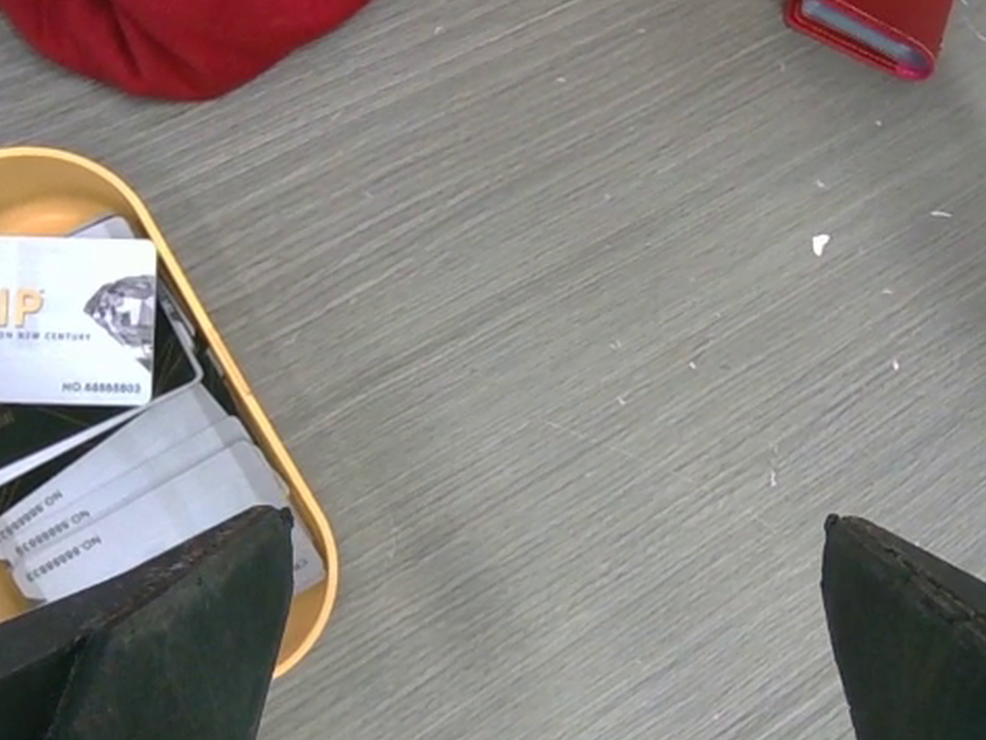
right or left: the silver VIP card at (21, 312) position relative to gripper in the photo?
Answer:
left
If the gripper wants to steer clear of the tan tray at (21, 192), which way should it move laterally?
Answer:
right
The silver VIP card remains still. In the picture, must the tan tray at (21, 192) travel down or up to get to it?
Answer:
down
